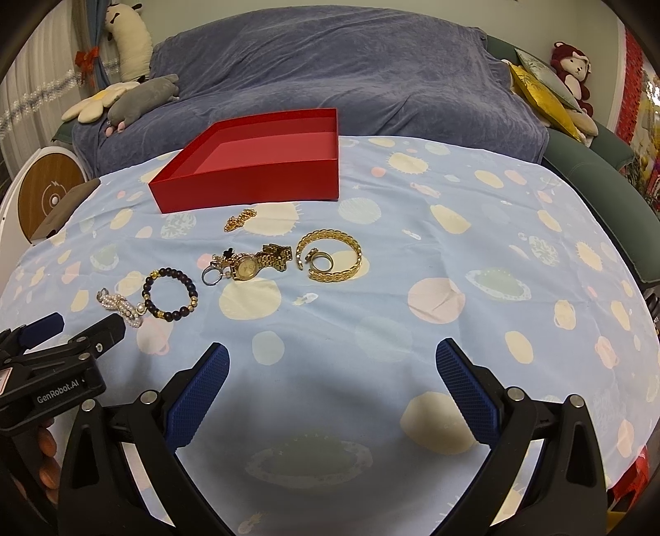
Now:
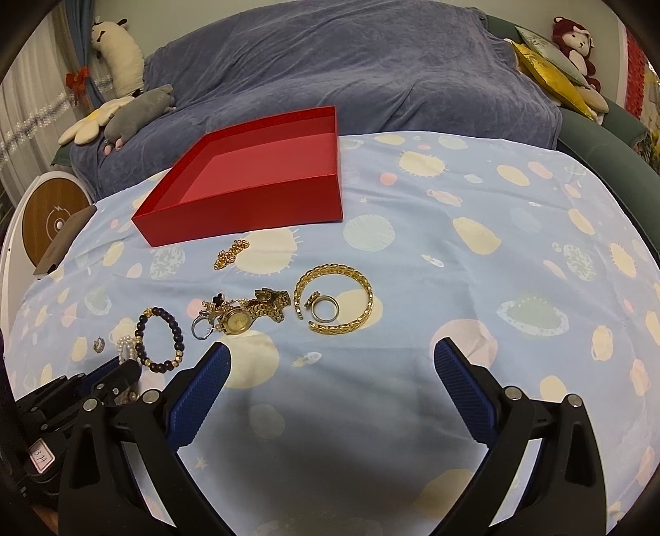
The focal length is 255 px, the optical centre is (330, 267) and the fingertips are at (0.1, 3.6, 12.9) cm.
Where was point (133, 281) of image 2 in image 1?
[143, 240]
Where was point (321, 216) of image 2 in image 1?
[320, 195]
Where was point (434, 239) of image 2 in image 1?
[414, 219]
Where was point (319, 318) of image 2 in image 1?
[316, 269]
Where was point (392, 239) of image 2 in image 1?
[379, 216]
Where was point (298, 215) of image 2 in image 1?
[301, 193]
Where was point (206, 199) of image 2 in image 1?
[221, 171]
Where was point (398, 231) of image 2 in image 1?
[384, 211]
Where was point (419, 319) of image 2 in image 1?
[399, 275]
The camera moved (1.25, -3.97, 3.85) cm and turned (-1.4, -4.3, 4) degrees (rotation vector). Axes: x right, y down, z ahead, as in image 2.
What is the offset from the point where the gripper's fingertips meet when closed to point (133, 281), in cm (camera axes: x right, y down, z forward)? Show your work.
Same point in image 1: (143, 240)
Lens distortion: too large to triangulate
Estimated depth: about 22.4 cm
Right of the camera: about -22.3 cm
Down from the camera: about 1.5 cm
From the fingertips = (right, down, depth) - fingertips = (-22.3, 1.5, 22.4) - (0.1, 3.6, 12.9) = (-22.4, -2.1, 9.5) cm
Between the fingers? no
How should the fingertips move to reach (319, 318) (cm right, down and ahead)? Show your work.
Same point in image 1: (316, 269)
Lens distortion: small
With the camera's turn undone = (316, 269) rotated by (1.4, 4.3, -4) degrees = (335, 263)
Shift in y = 263 - 318 = -55 px
Pixels from centre = 263 - 267 = -4 px
Depth = (focal length * move down - pixels from centre * move ahead) / shift = (255 * (-3.97) - (-4) * 3.85) / (-55) = (-1012.35 - (-15.4)) / (-55) = -996.95 / (-55) = 18.1 cm
Right of the camera = (x - centre x) * depth / focal length = (319 - 330) * 18.1 / 255 = -0.8 cm
Down from the camera = (y - centre y) * depth / focal length = (318 - 267) * 18.1 / 255 = 3.6 cm
From the fingertips = (right, down, depth) - fingertips = (-0.8, 3.6, 18.1) - (0.1, 3.6, 12.9) = (-0.9, 0.0, 5.2) cm
Between the fingers? no
